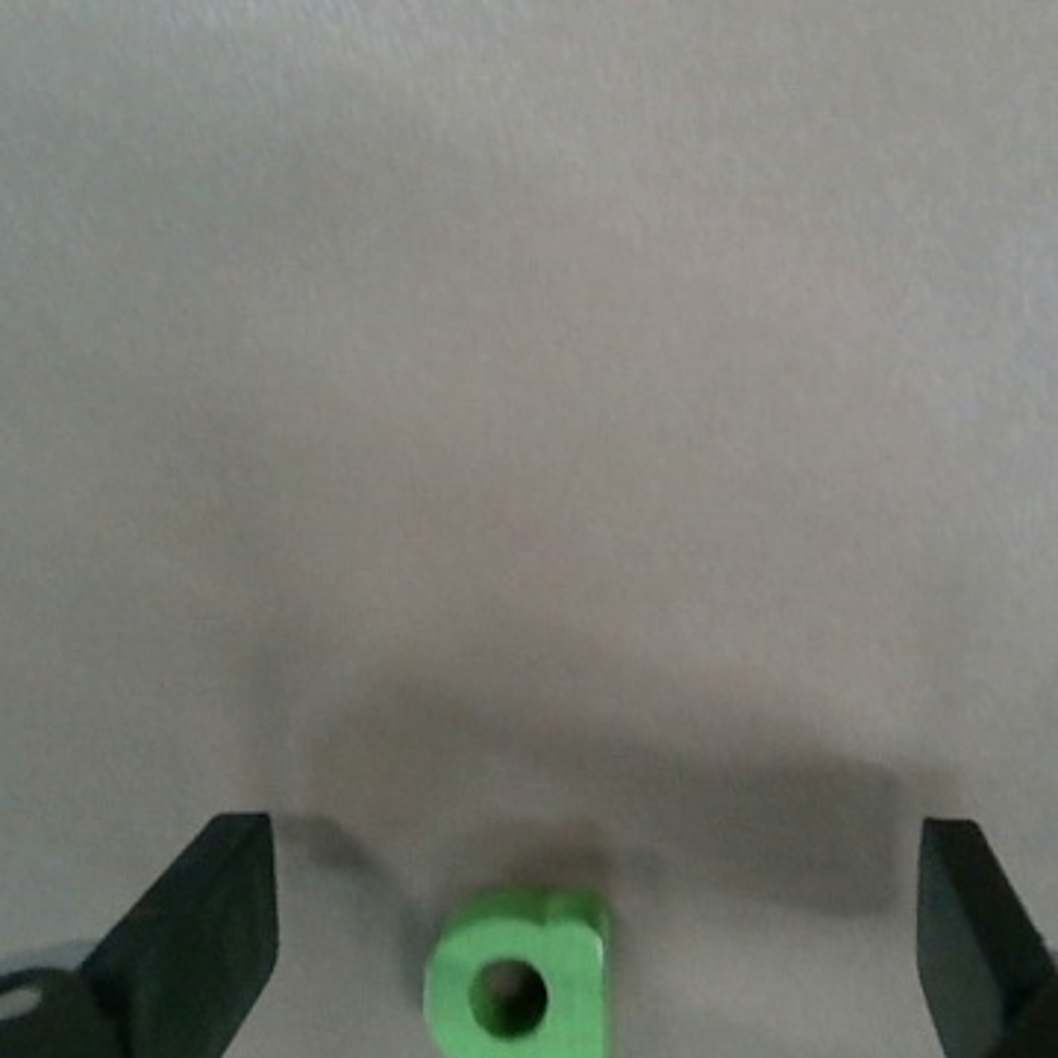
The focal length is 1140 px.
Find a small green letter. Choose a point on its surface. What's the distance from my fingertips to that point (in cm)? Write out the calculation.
Where the fingertips would meet: at (596, 887), depth ≈ 16.4 cm
Small green letter: at (518, 994), depth ≈ 15.4 cm
Forward = object depth - fingertip depth = 15.4 - 16.4 = -1.0 cm
Right of the fingertips ≈ -1.0 cm
Down from the fingertips ≈ 1.1 cm
Total distance = sqrt(forward^2 + right^2 + down^2) = sqrt((-1.0)^2 + (-1.0)^2 + 1.1^2) = 1.8 cm
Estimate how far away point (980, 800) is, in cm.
15.3
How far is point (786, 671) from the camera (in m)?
0.15
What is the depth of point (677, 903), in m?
0.15
